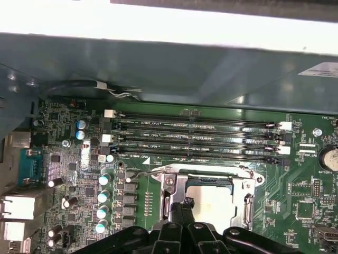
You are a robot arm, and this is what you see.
Of point (112, 70) and point (285, 233), the more remote from the camera is point (285, 233).
Of the cpu at (214, 203) and point (178, 16), the more remote from the camera is the cpu at (214, 203).
Of point (73, 108) and point (299, 63), the more remote from the camera is point (73, 108).
